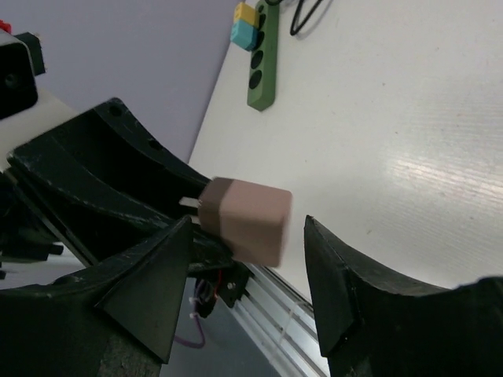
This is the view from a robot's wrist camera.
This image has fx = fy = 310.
Query: With depth measured from the camera, does `depth(the small brownish-pink block @ <244, 212>) > depth(the green plastic power strip)` hold?
Result: no
Query: Suppose you skip the small brownish-pink block @ <244, 212> except when it is nearer the camera than the green plastic power strip. Do you skip the small brownish-pink block @ <244, 212>?
Result: no
